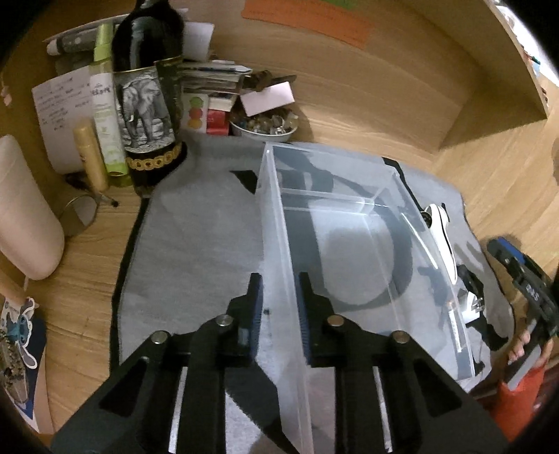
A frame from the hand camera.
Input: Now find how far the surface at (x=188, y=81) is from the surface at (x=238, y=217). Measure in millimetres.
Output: about 168 mm
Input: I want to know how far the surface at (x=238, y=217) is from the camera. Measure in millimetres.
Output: about 226 mm
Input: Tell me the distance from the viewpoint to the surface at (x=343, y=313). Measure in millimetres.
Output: about 187 mm
